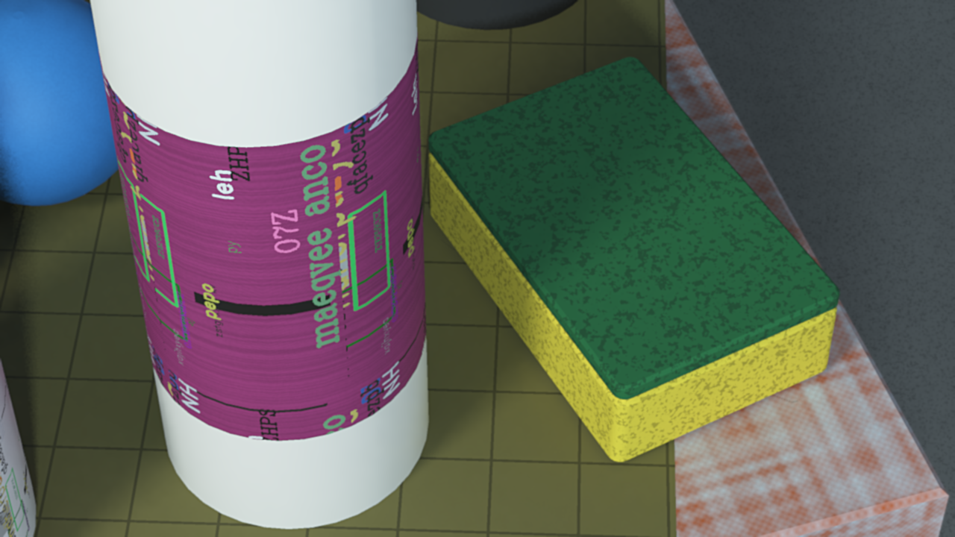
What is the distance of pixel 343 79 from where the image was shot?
51.5 centimetres

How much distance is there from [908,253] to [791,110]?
0.155 m

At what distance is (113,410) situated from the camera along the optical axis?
0.661 metres

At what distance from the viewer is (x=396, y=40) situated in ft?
1.722

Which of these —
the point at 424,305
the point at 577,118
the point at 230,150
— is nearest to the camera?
the point at 230,150

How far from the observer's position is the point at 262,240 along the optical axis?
0.544m

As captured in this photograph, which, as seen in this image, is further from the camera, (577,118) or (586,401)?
(577,118)

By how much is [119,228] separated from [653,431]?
183 mm

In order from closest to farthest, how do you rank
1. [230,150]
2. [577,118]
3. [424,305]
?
[230,150], [424,305], [577,118]

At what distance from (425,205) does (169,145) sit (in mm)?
196

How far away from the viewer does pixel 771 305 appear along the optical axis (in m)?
0.641

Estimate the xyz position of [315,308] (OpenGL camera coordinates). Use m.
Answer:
(-0.040, -0.010, -0.566)

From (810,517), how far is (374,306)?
14.5cm

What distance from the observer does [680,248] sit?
0.655 metres

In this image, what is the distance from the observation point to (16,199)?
0.691 m

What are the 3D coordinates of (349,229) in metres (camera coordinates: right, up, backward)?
(-0.031, 0.009, -0.551)

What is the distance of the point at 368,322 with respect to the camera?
0.581 meters

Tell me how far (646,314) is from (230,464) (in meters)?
0.123

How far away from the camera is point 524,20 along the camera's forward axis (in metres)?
0.768

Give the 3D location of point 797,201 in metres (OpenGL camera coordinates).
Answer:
(0.223, 0.047, -1.583)

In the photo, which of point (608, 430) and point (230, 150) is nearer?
point (230, 150)

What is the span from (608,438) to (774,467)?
49mm
